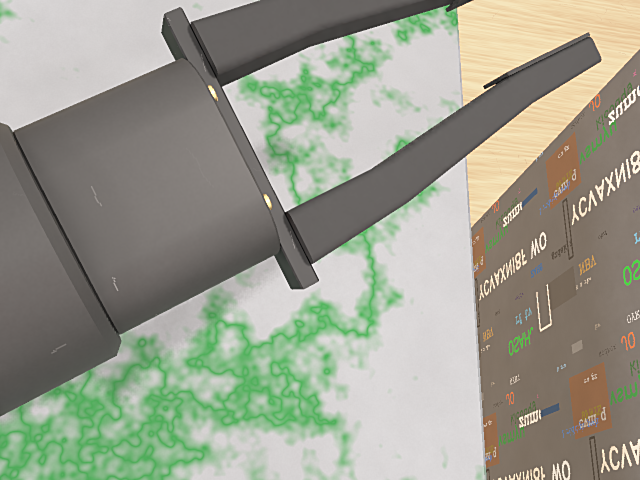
**Question:** How far does the surface at (60, 339) lie from the point of view of this shot? Reply in plain English.
**Answer:** Looking through the camera, the surface at (60, 339) is about 196 mm away.

**Question:** How far does the surface at (518, 131) lie from the point of view of this shot? Reply in plain English.
**Answer:** Looking through the camera, the surface at (518, 131) is about 1393 mm away.

**Question:** How far does the surface at (211, 0) lie from the point of view of this shot? Reply in plain English.
**Answer:** Looking through the camera, the surface at (211, 0) is about 464 mm away.

**Question:** How far does the surface at (307, 170) lie from the point of view of this shot? Reply in plain English.
**Answer:** Looking through the camera, the surface at (307, 170) is about 433 mm away.

**Question:** How far does the surface at (477, 5) lie from the point of view of this shot? Reply in plain English.
**Answer:** Looking through the camera, the surface at (477, 5) is about 1488 mm away.

**Question:** How far does the surface at (379, 131) lie from the point of view of this shot? Reply in plain English.
**Answer:** Looking through the camera, the surface at (379, 131) is about 452 mm away.

**Question:** What's the distance from my viewpoint to the surface at (392, 187)? Reply in plain English.
**Answer:** The distance from the camera to the surface at (392, 187) is 237 mm.

